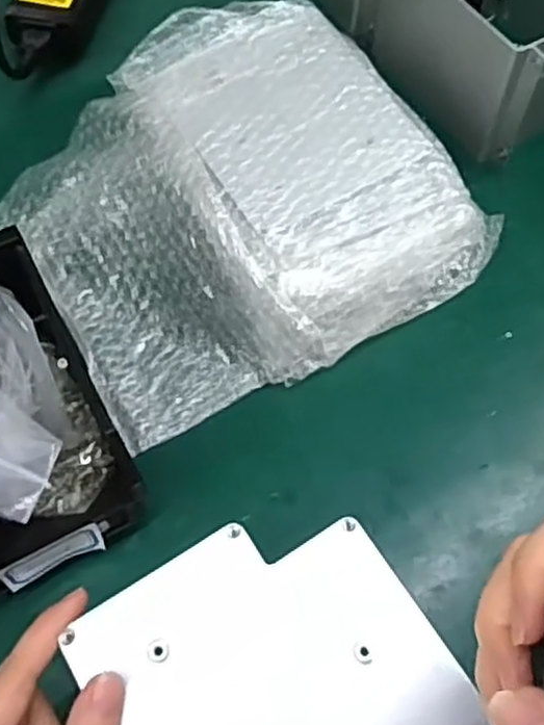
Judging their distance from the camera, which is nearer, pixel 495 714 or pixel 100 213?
pixel 495 714

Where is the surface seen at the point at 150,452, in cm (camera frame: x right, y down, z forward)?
(-7.0, 5.2, 43.8)

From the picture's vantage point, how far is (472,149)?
551 millimetres

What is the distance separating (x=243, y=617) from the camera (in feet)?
1.00

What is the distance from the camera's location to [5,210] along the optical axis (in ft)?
1.69

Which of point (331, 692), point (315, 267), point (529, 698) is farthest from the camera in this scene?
point (315, 267)

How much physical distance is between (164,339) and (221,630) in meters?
0.22

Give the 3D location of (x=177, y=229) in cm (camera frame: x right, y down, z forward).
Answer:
(-5.8, -8.2, 46.3)

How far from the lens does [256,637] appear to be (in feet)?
0.99

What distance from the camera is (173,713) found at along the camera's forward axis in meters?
0.29

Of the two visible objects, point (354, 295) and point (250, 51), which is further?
point (250, 51)

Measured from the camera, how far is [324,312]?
17.63 inches

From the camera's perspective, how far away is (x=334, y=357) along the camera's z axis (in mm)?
468

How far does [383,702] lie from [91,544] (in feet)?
0.58

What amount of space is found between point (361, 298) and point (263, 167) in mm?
100

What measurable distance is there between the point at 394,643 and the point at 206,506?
163 mm

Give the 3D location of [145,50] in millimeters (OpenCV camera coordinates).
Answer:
(-88, -218, 523)

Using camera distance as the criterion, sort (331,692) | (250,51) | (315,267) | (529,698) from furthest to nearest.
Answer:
(250,51) → (315,267) → (331,692) → (529,698)

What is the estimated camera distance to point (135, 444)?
441 millimetres

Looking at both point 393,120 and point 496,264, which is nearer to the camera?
point 393,120

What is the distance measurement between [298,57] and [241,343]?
0.656 ft

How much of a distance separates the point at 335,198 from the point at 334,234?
2.4cm

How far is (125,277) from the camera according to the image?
0.49m
